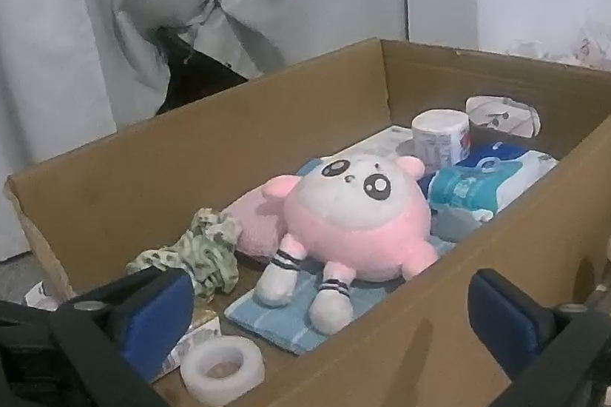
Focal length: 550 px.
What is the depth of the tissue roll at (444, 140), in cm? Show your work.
Actual span ≈ 4.8 cm
Edges: (413, 140), (469, 140)
Span in the image = 469 − 413 = 56 px
Distance from the camera = focal length × actual span ÷ span in the image = 550 × 4.8 ÷ 56 = 47.1 cm
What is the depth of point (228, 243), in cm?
38.8
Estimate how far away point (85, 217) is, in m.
0.372
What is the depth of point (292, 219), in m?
0.359
